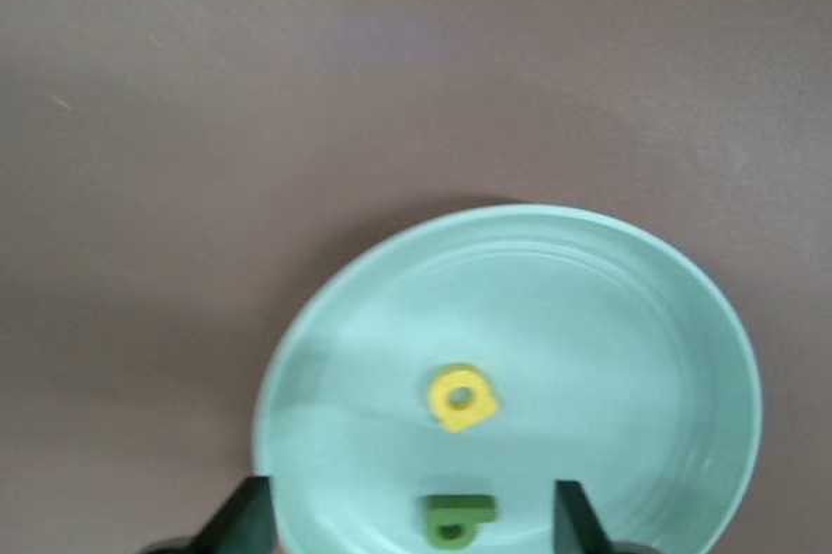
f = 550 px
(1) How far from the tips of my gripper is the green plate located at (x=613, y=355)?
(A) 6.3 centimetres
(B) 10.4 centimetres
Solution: B
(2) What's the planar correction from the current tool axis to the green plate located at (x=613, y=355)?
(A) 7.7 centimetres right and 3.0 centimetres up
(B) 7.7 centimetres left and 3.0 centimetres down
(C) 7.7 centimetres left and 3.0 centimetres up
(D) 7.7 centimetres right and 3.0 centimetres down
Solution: A
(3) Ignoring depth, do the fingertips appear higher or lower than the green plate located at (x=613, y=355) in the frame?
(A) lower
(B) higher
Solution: A
